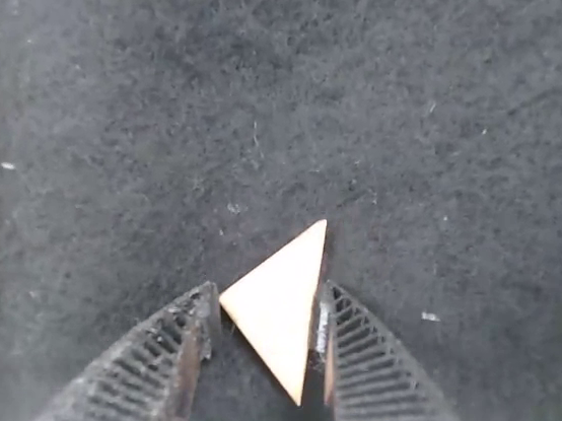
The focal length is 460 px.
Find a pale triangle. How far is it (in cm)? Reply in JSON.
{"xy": [280, 305], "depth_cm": 11.9}
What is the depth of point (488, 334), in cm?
12.5
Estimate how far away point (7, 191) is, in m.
0.122
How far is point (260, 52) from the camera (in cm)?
12.1
